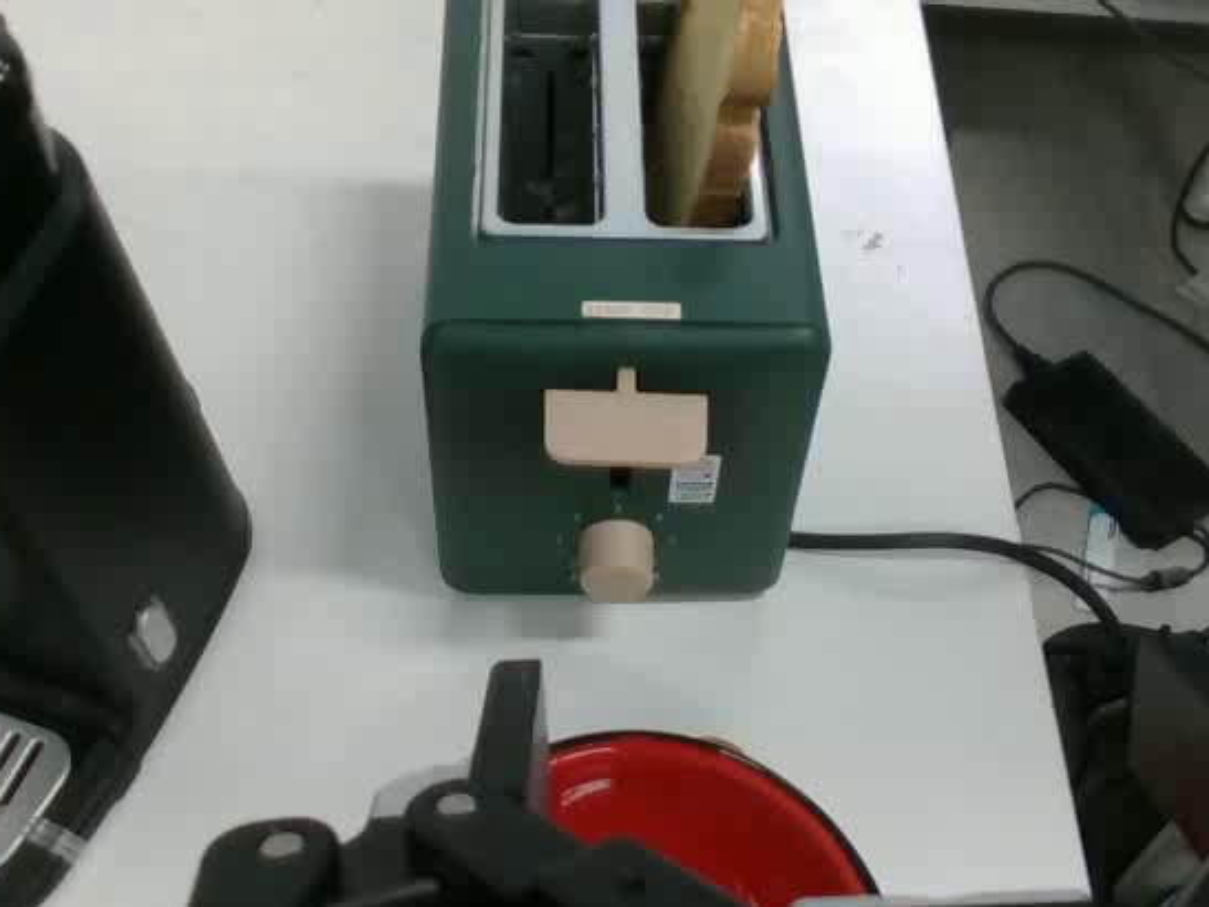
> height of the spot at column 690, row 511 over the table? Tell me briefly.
Its height is 71 millimetres.
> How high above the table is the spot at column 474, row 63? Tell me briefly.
It's 158 millimetres up.
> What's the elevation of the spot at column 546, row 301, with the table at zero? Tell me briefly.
Its height is 160 millimetres.
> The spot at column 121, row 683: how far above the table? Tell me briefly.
Its height is 43 millimetres.
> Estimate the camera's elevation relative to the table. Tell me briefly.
The camera is at 458 millimetres.
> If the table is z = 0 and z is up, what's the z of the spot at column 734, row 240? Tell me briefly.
Its height is 160 millimetres.
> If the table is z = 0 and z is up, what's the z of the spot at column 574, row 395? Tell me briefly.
It's 146 millimetres up.
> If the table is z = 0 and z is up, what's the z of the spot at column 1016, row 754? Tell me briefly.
Its height is 0 millimetres.
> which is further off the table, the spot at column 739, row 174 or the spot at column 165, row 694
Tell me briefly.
It's the spot at column 739, row 174.
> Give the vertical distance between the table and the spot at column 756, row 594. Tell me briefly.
It's 0 millimetres up.
